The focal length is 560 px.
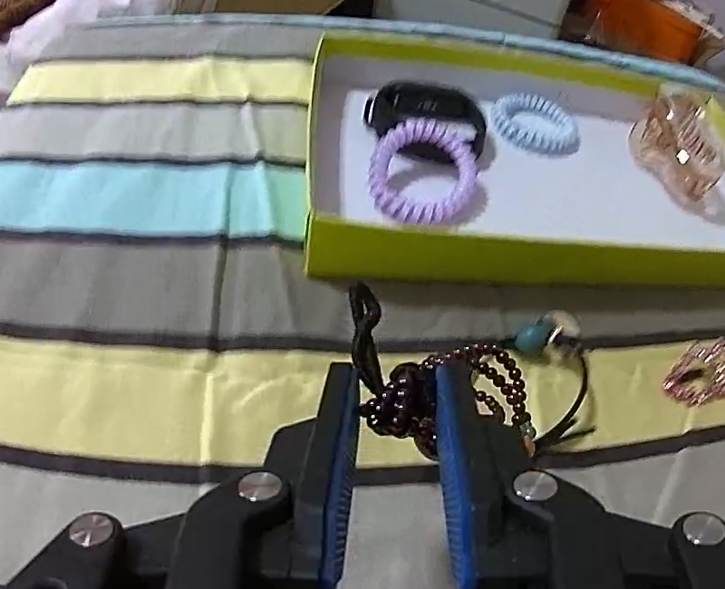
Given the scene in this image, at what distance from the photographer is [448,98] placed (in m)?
0.294

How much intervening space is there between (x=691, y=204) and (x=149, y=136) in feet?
1.033

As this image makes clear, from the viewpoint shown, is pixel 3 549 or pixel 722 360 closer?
pixel 3 549

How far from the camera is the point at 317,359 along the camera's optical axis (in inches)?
8.16

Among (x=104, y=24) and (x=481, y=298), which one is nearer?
(x=481, y=298)

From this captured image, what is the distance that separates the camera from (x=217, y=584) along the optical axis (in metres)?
0.059

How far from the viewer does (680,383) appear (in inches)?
8.49

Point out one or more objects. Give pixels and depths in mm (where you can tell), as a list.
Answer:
- dark red bead bracelet (483, 378)
- black band (425, 105)
- pink rhinestone clip (706, 368): 219 mm
- striped table (85, 264): 218 mm
- green tray (547, 259): 224 mm
- blue coil tie (534, 123)

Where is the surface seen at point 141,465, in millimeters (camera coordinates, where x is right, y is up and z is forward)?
(-75, -59, 174)

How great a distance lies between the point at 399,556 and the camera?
167 millimetres

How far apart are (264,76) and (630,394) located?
10.35 inches

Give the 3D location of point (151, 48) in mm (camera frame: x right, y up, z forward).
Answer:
(-141, 158, 322)

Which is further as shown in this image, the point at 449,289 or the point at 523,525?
the point at 449,289

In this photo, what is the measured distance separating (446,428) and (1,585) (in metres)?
0.159

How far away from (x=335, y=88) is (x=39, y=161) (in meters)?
0.174

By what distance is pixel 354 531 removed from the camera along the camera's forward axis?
0.562ft

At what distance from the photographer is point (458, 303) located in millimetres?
231

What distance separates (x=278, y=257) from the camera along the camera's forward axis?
233mm
